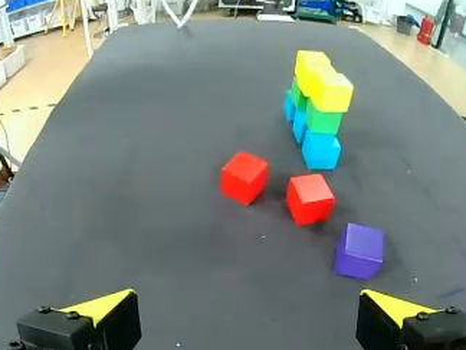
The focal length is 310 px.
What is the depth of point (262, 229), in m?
0.249
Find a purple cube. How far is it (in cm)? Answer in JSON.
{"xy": [360, 248], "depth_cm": 20.7}
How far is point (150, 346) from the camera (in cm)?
17.1
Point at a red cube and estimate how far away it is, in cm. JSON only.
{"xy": [309, 198], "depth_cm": 24.0}
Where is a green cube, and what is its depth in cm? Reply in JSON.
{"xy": [322, 123], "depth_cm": 29.2}
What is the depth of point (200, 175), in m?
0.289
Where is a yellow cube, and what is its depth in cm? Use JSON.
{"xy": [334, 94], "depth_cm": 27.0}
